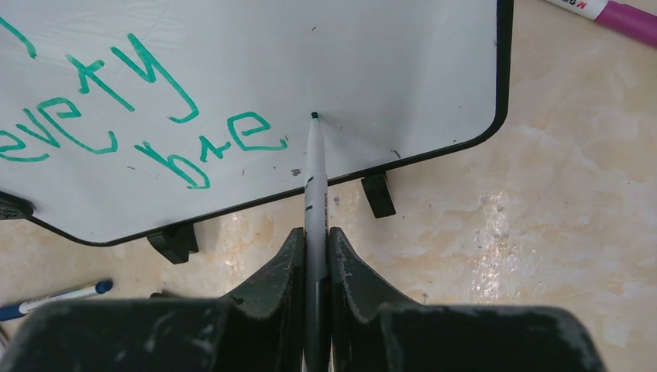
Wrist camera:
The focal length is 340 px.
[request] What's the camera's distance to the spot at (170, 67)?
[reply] 0.143 m
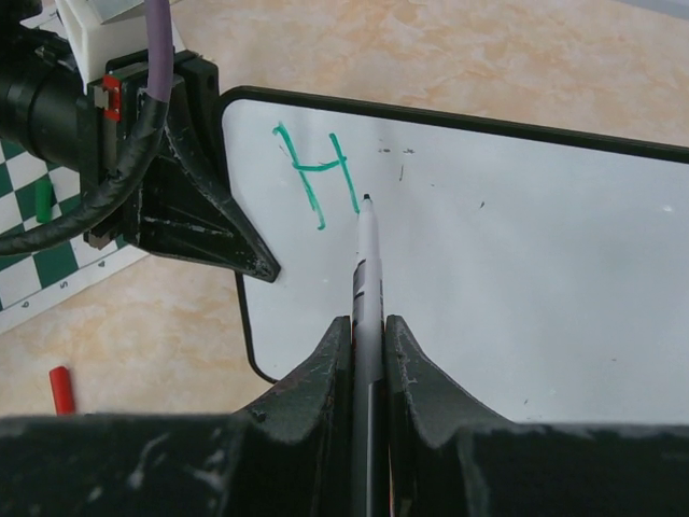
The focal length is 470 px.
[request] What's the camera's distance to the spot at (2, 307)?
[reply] 0.429 m
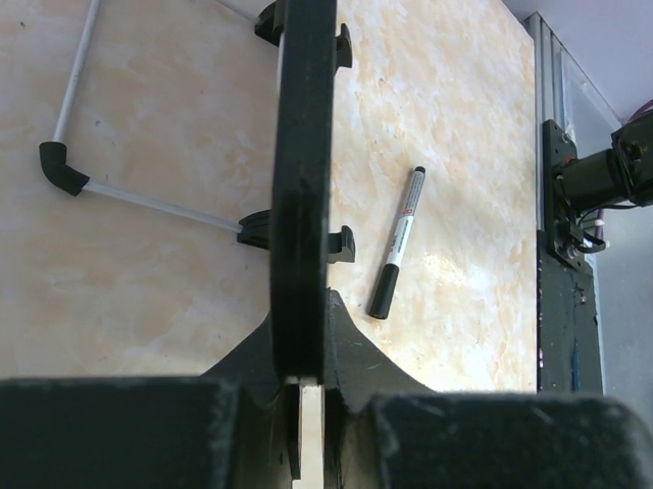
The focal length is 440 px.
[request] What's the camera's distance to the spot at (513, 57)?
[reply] 0.580 m
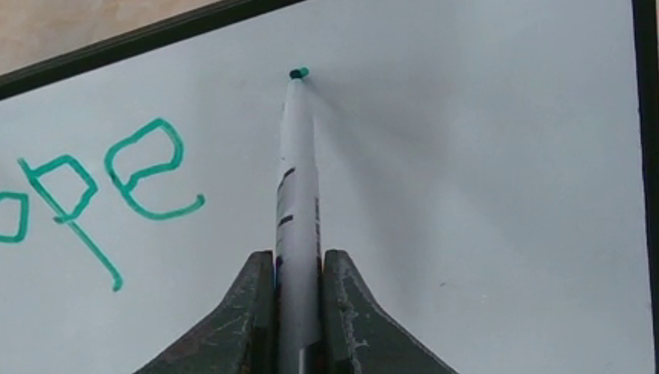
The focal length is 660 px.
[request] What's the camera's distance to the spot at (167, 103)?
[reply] 0.186 m
